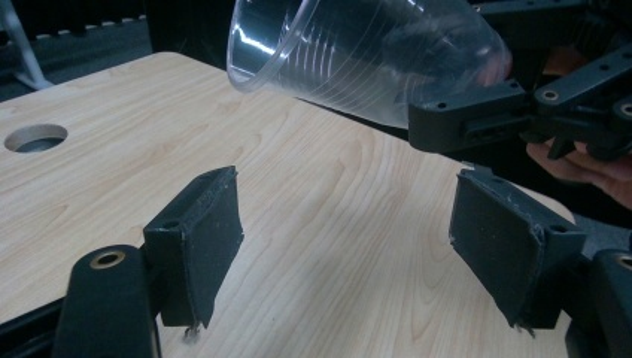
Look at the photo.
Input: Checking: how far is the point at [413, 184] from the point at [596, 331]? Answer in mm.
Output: about 294 millimeters
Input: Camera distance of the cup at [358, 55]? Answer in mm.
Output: about 93 millimeters
